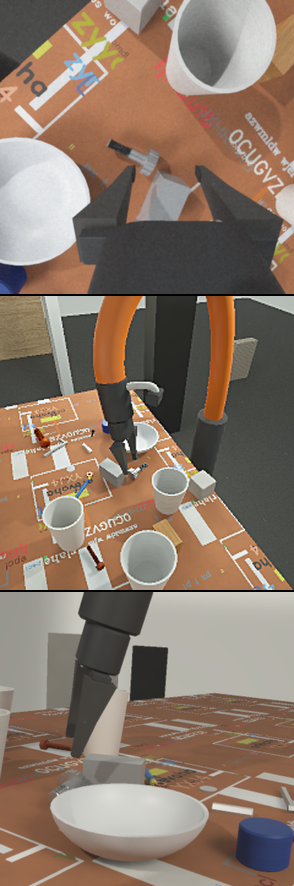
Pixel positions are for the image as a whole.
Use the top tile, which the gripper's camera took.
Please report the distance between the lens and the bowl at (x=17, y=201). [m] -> 0.199 meters
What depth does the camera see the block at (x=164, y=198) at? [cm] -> 18.0 centimeters
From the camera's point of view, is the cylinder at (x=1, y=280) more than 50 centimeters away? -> no
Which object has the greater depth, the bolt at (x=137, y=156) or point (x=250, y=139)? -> point (x=250, y=139)
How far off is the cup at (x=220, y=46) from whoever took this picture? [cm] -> 18.0 centimeters
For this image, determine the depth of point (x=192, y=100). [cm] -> 21.1 centimeters
